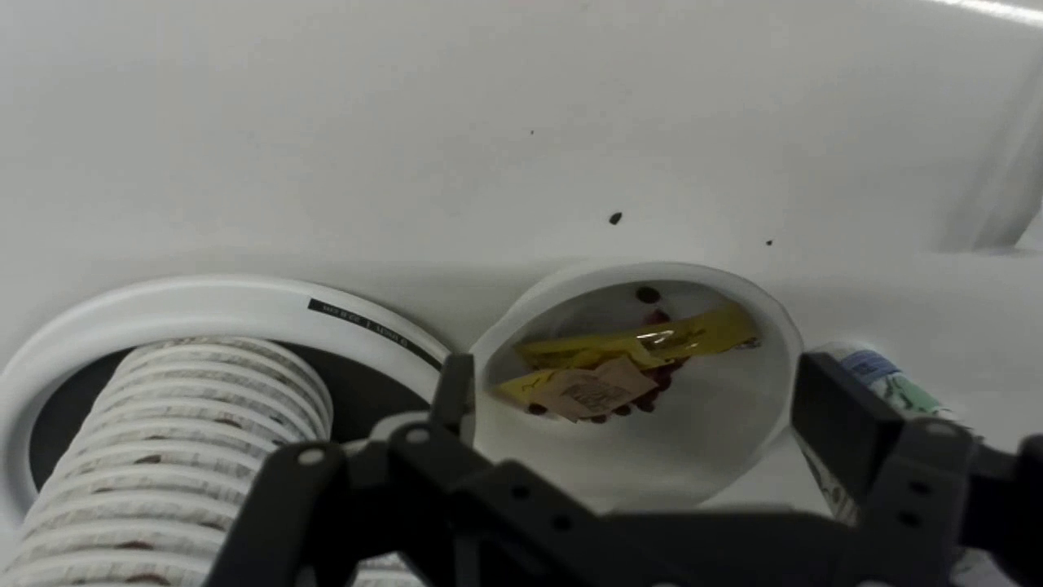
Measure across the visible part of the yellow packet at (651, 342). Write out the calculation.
True size ≈ 9.9 cm
Edge pixels: (532, 366), (754, 322)
Size in pixels = sqrt((754 - 532)^2 + (366 - 322)^2) = 226 px
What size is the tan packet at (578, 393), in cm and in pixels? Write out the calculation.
True size ≈ 5.2 cm
Edge pixels: (539, 403), (647, 377)
Size in pixels = sqrt((647 - 539)^2 + (403 - 377)^2) = 111 px
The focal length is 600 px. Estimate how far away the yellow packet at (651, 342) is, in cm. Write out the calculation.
Depth = focal length * true size / size in pixels = 600 * 9.9 / 226 = 26.3 cm
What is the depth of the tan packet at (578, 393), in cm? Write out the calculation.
Depth = focal length * true size / size in pixels = 600 * 5.2 / 111 = 28.1 cm
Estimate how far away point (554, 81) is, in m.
0.22
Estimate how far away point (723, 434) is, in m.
0.30
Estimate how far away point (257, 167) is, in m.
0.23
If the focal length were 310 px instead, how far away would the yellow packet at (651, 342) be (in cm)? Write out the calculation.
Depth = focal length * true size / size in pixels = 310 * 9.9 / 226 = 13.6 cm
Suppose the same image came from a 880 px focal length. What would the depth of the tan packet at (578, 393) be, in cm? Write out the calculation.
Depth = focal length * true size / size in pixels = 880 * 5.2 / 111 = 41.2 cm
